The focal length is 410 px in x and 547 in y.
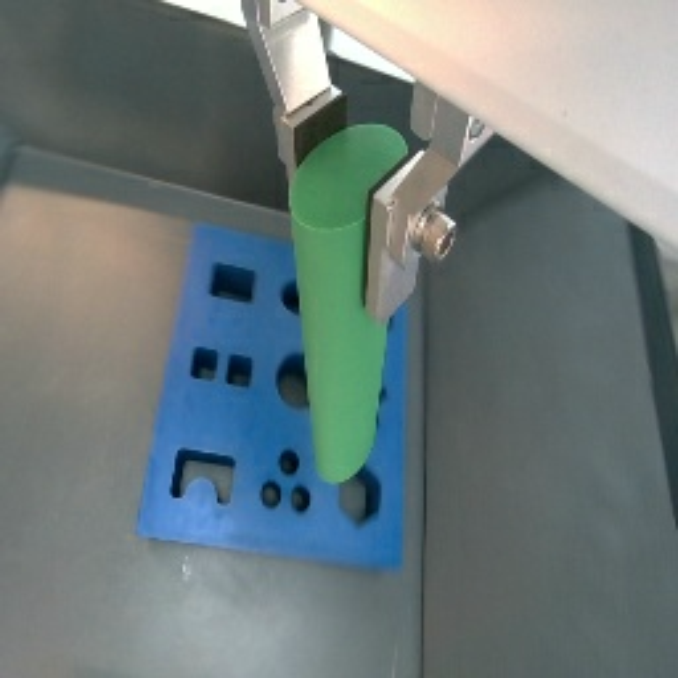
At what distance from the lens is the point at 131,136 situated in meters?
0.445

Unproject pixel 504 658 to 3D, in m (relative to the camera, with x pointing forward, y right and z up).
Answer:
(0.350, 0.148, -0.205)

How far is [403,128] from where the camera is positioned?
0.430m

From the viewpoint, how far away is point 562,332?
1.290 feet

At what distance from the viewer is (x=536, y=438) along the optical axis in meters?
0.383

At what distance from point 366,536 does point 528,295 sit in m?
0.246

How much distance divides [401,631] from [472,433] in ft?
0.535

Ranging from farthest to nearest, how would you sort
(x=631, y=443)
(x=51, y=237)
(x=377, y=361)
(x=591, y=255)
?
1. (x=51, y=237)
2. (x=591, y=255)
3. (x=631, y=443)
4. (x=377, y=361)

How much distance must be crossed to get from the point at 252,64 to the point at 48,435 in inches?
12.93

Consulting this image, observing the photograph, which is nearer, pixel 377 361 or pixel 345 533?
pixel 377 361

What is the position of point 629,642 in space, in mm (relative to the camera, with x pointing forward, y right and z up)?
(305, 221, -169)

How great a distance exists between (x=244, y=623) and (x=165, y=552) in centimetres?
8.8

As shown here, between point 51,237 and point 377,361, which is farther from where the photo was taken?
point 51,237

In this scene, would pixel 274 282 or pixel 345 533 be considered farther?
pixel 274 282

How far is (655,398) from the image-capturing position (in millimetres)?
334

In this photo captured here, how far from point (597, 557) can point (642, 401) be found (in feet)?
0.340

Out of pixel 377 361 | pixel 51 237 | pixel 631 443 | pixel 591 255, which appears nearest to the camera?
pixel 377 361

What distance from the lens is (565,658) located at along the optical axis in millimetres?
325

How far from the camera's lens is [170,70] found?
0.399 m

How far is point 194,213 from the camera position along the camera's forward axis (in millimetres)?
478

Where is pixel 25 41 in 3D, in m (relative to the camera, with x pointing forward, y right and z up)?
(0.386, -0.288, 0.211)

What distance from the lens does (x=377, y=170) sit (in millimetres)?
128

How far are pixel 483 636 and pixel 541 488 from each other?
0.112 meters
